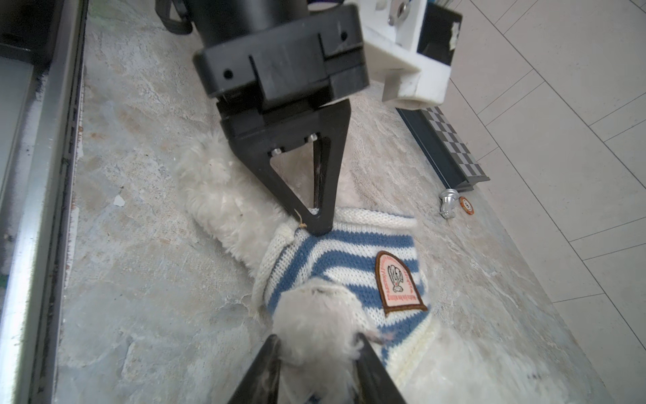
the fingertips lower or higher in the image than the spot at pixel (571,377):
higher
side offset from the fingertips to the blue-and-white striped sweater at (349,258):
right: 2.6 centimeters
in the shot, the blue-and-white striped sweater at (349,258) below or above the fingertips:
above
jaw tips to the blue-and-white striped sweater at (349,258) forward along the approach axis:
5.8 centimeters
